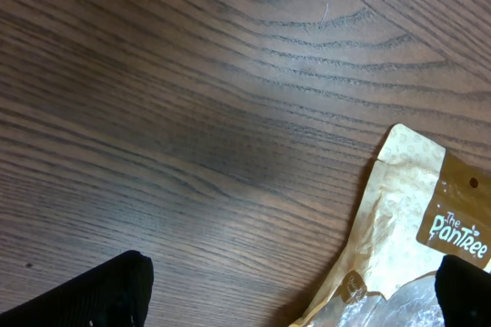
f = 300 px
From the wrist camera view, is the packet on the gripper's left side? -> no
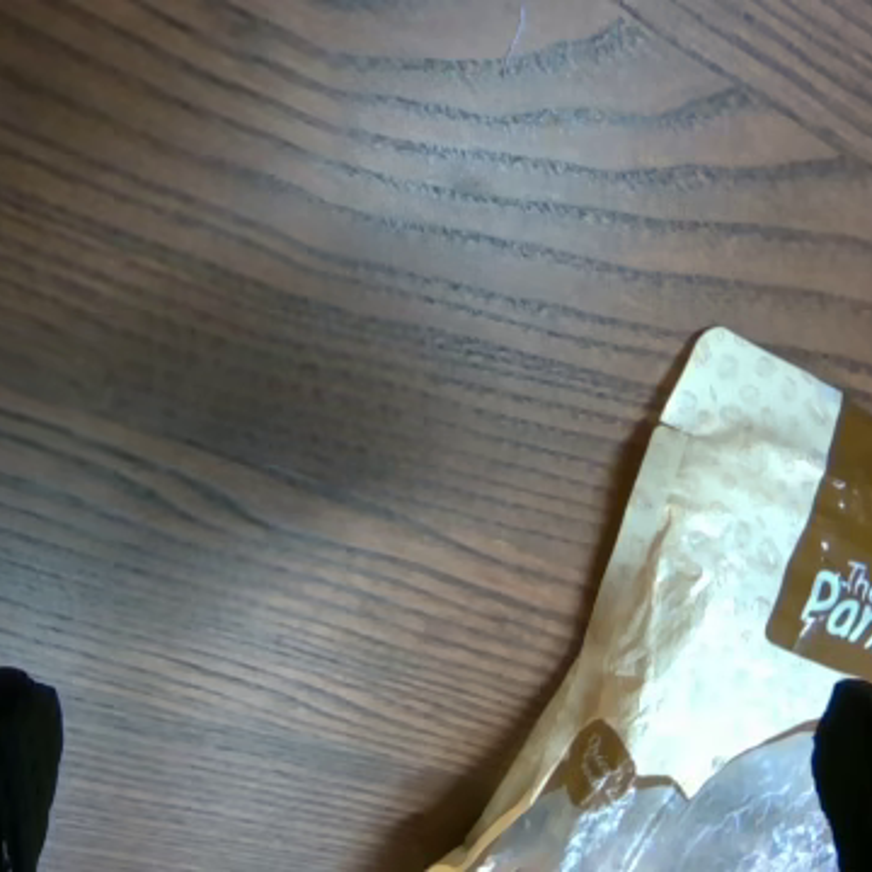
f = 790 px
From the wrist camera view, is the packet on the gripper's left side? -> no
